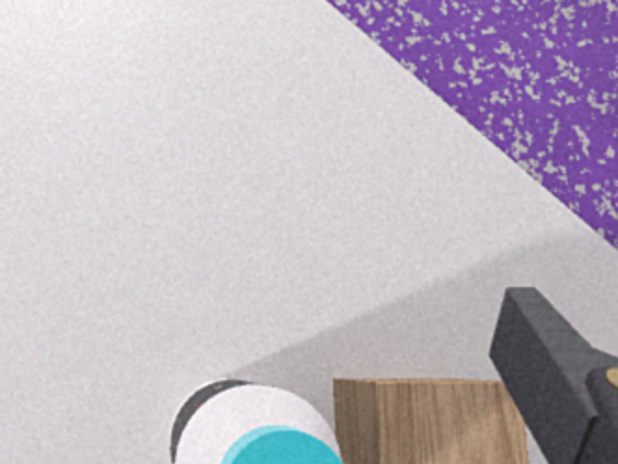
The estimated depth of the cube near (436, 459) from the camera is 215mm.
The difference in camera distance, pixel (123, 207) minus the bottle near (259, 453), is 116mm.
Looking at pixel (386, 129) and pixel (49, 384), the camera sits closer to pixel (49, 384).
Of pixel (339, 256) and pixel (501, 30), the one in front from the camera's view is pixel (339, 256).
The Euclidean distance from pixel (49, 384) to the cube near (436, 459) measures 145mm.
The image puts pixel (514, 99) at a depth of 314mm.
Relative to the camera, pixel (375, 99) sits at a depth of 295mm.
